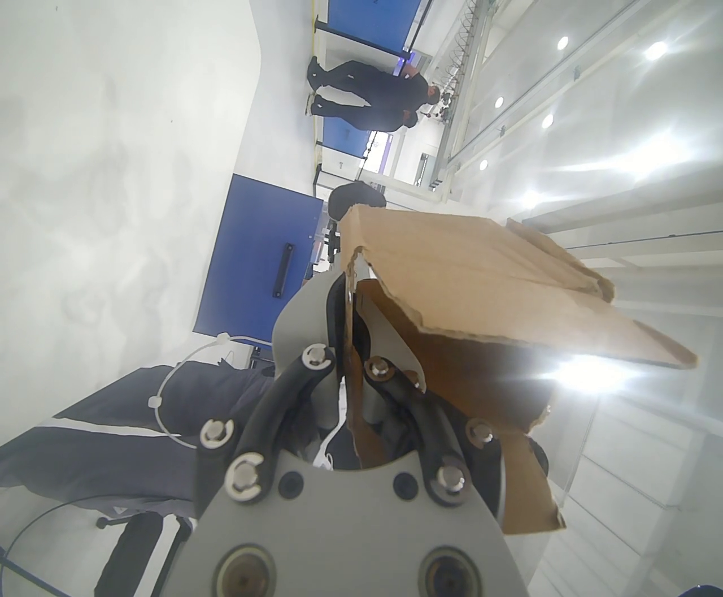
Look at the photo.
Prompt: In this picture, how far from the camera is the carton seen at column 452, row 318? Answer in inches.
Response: Roughly 3.0 inches.

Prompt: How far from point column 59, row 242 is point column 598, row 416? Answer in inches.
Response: Roughly 247.2 inches.

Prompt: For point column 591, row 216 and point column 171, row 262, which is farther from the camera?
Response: Point column 591, row 216.

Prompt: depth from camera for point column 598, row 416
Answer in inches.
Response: Roughly 166.9 inches.

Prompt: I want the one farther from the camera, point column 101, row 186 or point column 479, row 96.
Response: Point column 479, row 96.

